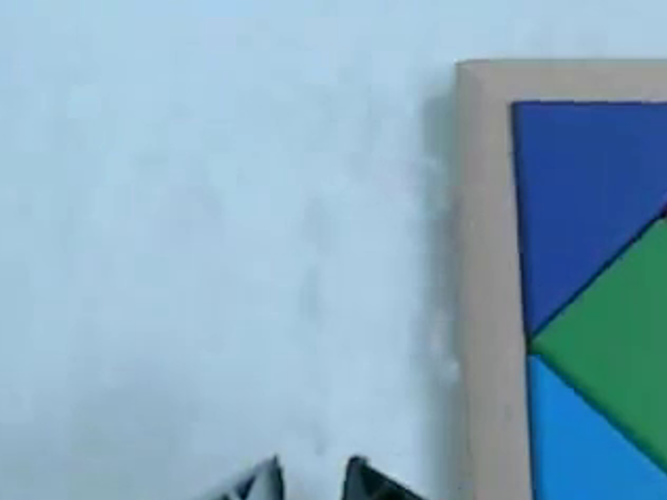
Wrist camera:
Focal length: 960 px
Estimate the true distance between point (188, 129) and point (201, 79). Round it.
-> 0.01 m
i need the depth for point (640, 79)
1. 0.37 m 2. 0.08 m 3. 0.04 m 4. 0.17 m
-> 4
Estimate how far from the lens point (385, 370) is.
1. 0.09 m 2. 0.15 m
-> 2
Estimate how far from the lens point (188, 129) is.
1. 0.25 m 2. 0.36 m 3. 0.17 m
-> 3
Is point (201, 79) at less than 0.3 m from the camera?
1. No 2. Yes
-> 2
